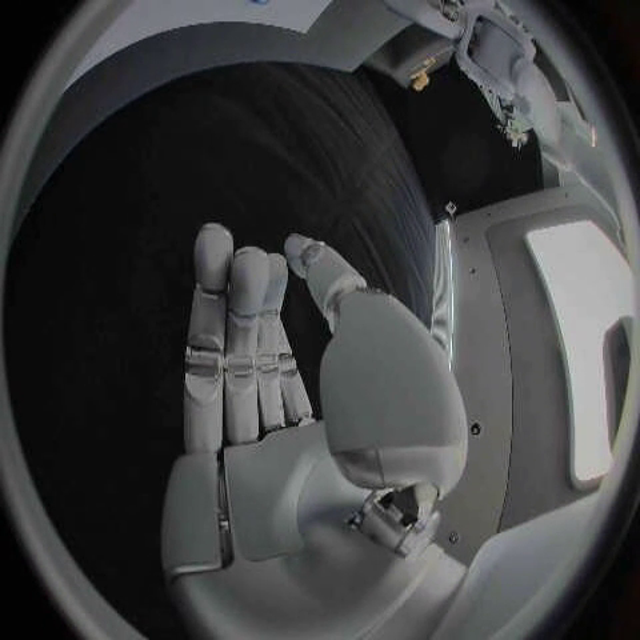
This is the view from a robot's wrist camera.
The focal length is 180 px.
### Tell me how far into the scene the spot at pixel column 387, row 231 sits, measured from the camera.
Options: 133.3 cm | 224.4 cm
133.3 cm

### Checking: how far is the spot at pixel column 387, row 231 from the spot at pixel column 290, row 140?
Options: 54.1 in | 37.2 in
37.2 in

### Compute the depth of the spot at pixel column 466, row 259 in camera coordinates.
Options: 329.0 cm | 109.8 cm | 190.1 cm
190.1 cm

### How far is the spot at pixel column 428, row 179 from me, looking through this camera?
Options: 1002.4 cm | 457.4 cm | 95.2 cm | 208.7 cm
208.7 cm

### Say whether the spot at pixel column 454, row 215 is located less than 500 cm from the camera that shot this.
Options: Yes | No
Yes

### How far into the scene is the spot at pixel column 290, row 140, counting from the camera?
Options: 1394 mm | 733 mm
733 mm

